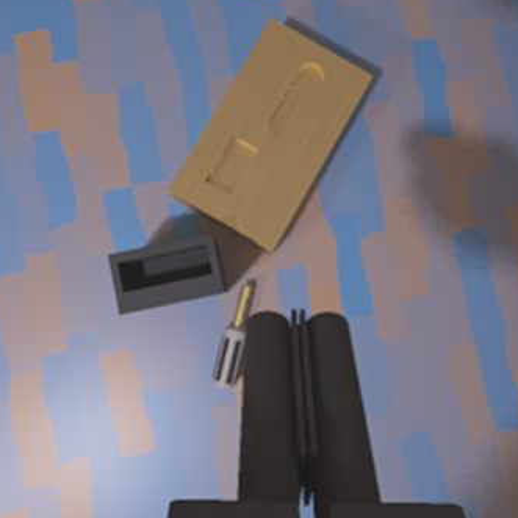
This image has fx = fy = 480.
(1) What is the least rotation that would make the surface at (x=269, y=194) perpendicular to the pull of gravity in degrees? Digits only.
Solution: 0
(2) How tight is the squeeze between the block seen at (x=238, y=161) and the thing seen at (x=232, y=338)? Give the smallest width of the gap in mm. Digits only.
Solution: 30
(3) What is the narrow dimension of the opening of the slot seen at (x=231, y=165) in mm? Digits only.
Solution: 22
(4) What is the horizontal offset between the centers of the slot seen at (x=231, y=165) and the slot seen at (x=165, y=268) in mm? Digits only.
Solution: 89
